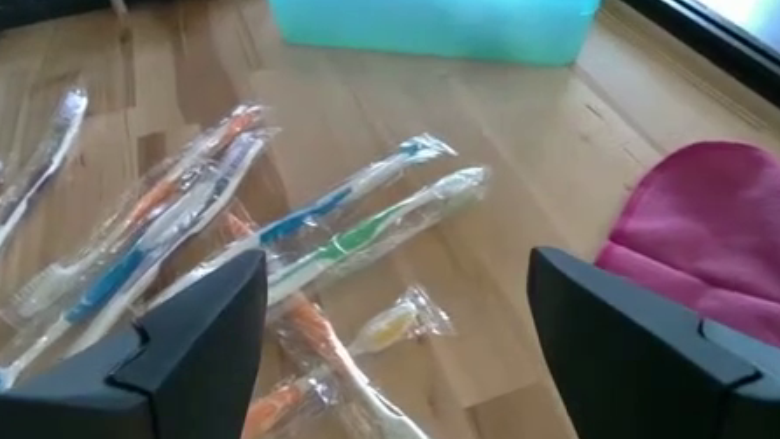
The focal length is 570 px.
After flipping this image so top swaps with bottom, is the magenta cloth at pixel (733, 240) on the right or left?
[1] right [2] left
Answer:
1
Suppose a camera move to centre the magenta cloth at pixel (733, 240) is too large. Which side of centre will the magenta cloth at pixel (733, 240) end up on, left or right?
[1] left [2] right
Answer:
1
